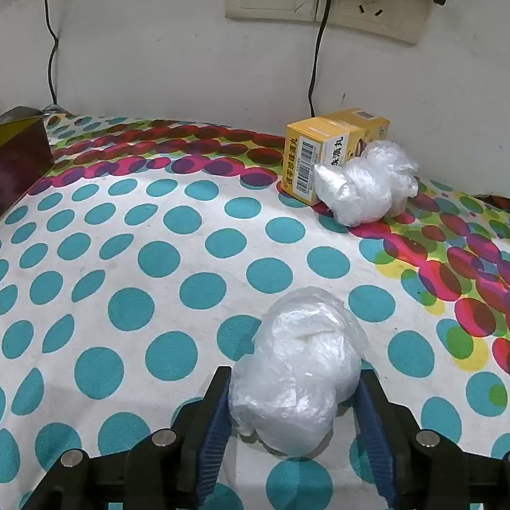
The dotted cloth at (141, 307) is the destination. Which way should the crumpled plastic bag at (297, 369) be pushed: left or right?
[A] right
[B] left
[B] left
From the camera's point of view, does the dotted cloth at (141, 307) need to move closer or farther to get to the crumpled plastic bag at (297, 369)?
[A] closer
[B] farther
[A] closer
Is the 20 millimeters opening of the gripper wide enough for the crumpled plastic bag at (297, 369)?
[A] No
[B] Yes
[A] No
